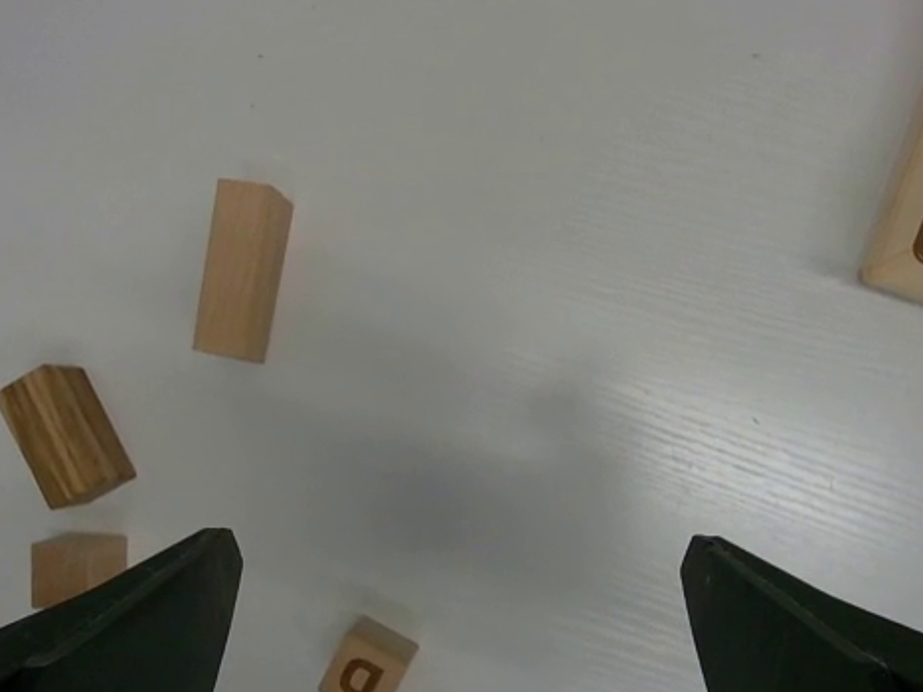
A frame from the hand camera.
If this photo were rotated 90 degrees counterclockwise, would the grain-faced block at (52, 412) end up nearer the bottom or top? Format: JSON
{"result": "bottom"}
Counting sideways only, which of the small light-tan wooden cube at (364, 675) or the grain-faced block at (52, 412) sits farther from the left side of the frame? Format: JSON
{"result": "the small light-tan wooden cube"}
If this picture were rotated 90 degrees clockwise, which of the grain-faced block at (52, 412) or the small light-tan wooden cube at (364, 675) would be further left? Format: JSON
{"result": "the small light-tan wooden cube"}
